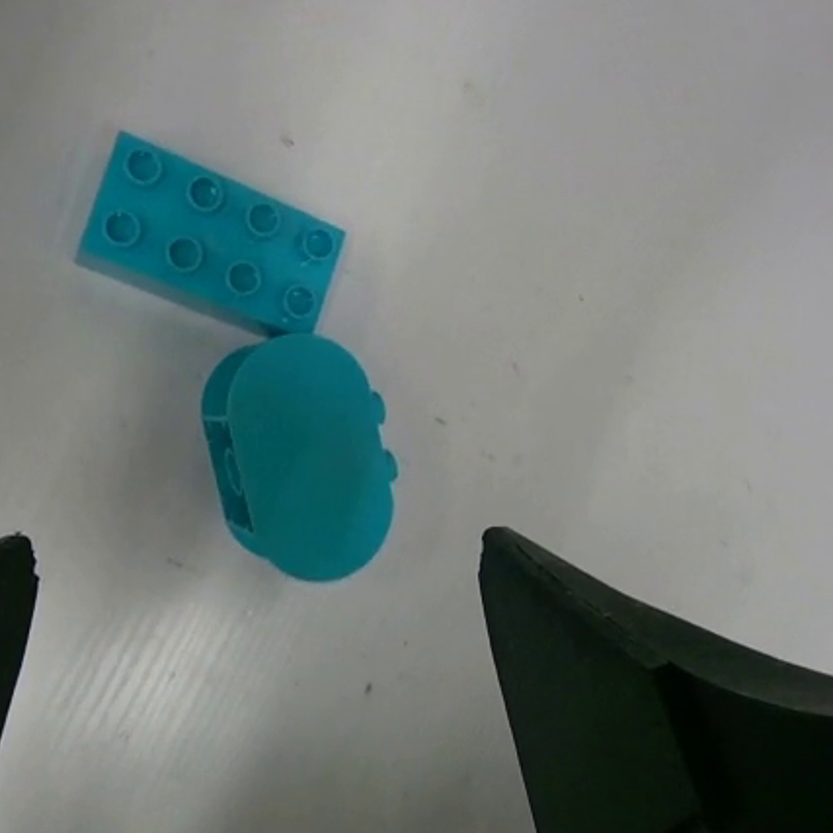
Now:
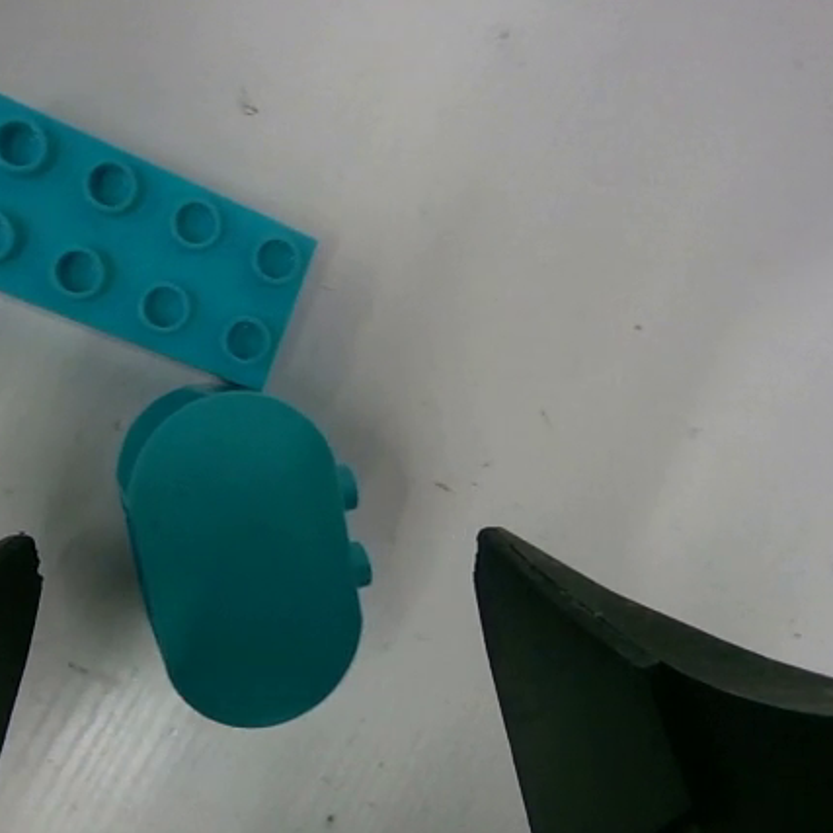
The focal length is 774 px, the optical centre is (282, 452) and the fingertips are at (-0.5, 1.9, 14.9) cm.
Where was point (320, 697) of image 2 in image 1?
[363, 562]
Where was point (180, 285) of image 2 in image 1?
[253, 262]
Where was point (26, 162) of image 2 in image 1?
[148, 178]
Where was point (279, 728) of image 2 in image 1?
[331, 590]
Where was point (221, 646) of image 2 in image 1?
[293, 520]
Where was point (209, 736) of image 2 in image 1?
[275, 615]
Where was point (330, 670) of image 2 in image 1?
[370, 541]
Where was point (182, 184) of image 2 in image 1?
[252, 192]
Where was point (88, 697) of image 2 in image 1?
[183, 586]
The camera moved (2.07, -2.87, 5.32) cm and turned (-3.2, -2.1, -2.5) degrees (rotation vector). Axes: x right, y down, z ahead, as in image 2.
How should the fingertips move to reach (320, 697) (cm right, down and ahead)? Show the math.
Match in image 1: (363, 562)
Lens distortion: small
Corrected for the turn = (363, 562) rotated by (3.2, 2.1, 2.5) degrees = (387, 523)
Parallax in y = 523 - 697 = -174 px
Pixels from centre = 523 - 452 = 71 px
Depth = (focal length * move down - pixels from centre * move ahead) / parallax = (774 * (-2.87) - 71 * 5.32) / (-174) = (-2221.38 - 377.72) / (-174) = -2599.1 / (-174) = 14.9 cm
Right of the camera = (x - centre x) * depth / focal length = (320 - 282) * 14.9 / 774 = 0.7 cm
Down from the camera = (y - centre y) * depth / focal length = (697 - 452) * 14.9 / 774 = 4.7 cm
From the fingertips = (right, down, depth) - fingertips = (0.7, 4.7, 14.9) - (-0.5, 1.9, 14.9) = (1.2, 2.8, 0.0) cm
Between the fingers? no
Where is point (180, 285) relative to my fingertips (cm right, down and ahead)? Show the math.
Match in image 1: (253, 262)
Lens distortion: small
Corrected for the turn = (253, 262) rotated by (3.2, 2.1, 2.5) degrees = (291, 215)
Parallax in x = 291 - 180 = 111 px
Pixels from centre = 291 - 282 = 9 px
Depth = (focal length * move right - pixels from centre * move ahead) / parallax = (774 * 2.07 - 9 * 5.32) / 111 = (1602.18 - 47.88) / 111 = 1554.3 / 111 = 14.0 cm
Right of the camera = (x - centre x) * depth / focal length = (180 - 282) * 14.0 / 774 = -1.8 cm
Down from the camera = (y - centre y) * depth / focal length = (285 - 452) * 14.0 / 774 = -3.0 cm
From the fingertips = (right, down, depth) - fingertips = (-1.8, -3.0, 14.0) - (-0.5, 1.9, 14.9) = (-1.3, -4.9, -0.9) cm
Between the fingers? no
